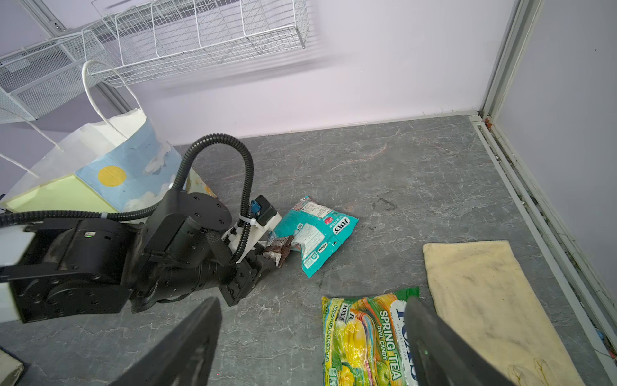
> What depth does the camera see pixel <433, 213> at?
around 43.0 cm
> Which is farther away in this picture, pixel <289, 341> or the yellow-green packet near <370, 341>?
pixel <289, 341>
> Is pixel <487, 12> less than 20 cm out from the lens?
no
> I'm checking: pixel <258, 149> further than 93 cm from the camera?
no
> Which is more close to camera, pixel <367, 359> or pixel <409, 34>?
pixel <367, 359>
